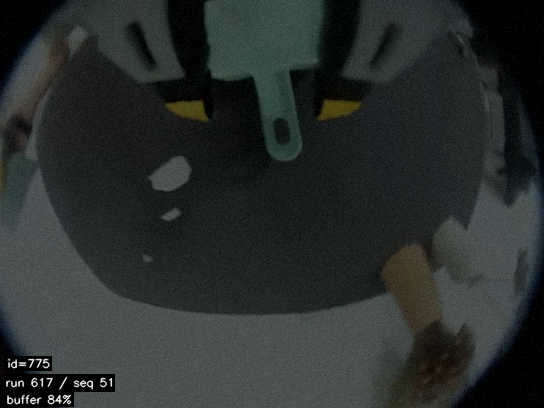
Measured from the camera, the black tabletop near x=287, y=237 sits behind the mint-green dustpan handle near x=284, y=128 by 62 mm.
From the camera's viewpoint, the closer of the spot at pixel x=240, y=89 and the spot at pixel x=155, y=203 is the spot at pixel x=240, y=89.
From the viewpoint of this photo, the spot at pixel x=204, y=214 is 219 mm away.
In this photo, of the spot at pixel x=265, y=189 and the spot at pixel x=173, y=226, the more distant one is the spot at pixel x=173, y=226.
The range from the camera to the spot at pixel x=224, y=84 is 146 mm.
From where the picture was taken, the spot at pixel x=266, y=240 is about 232 mm away.
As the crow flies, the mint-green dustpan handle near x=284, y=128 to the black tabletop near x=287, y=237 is 133 mm.
